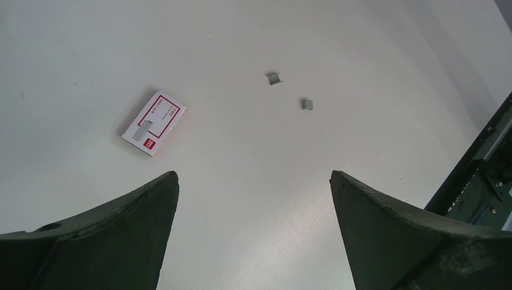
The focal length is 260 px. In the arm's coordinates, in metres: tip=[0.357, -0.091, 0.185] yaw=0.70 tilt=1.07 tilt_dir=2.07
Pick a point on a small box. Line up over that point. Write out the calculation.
Small box: at (146, 133)
Going straight down, the gripper lands at: (207, 183)
Error right in the picture ≈ -0.070 m
Error up in the picture ≈ 0.054 m
Picture right, in the arm's axes = (cos(yaw), sin(yaw)) = (cos(0.70), sin(0.70)) = (0.765, 0.644)
Picture up, in the arm's axes = (-sin(yaw), cos(yaw)) = (-0.644, 0.765)
Move = error right × picture right + error up × picture up = -0.070 × (0.765, 0.644) + 0.054 × (-0.644, 0.765) = (-0.088, -0.004) m
Target = tip + move = (0.357, -0.091) + (-0.088, -0.004) = (0.269, -0.095) m
Distance to move = √((-0.088)² + (-0.004)²) = 0.088 m
Lined up already (within 0.02 m)? 0.088 ≥ 0.02, so no
